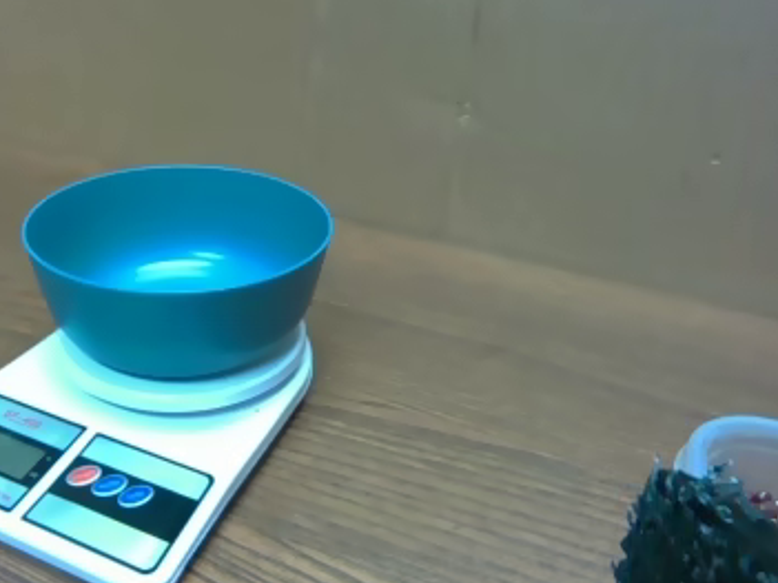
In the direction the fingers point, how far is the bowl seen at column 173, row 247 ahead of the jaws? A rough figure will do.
14 in.
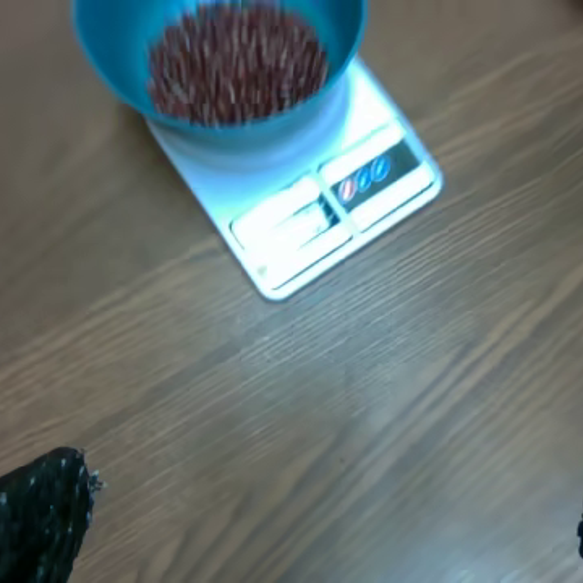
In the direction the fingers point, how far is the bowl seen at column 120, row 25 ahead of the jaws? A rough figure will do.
12 in.
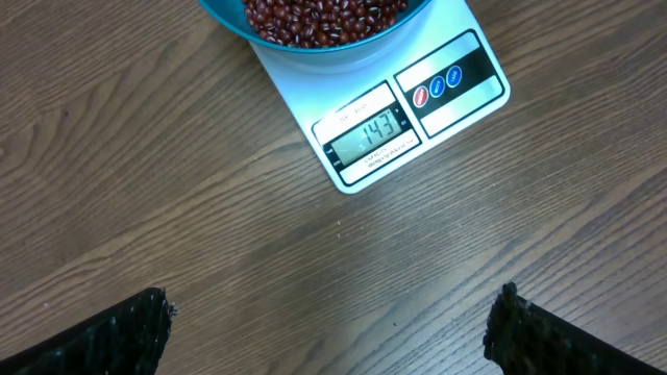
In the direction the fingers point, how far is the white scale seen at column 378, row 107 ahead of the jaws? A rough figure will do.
7 in.
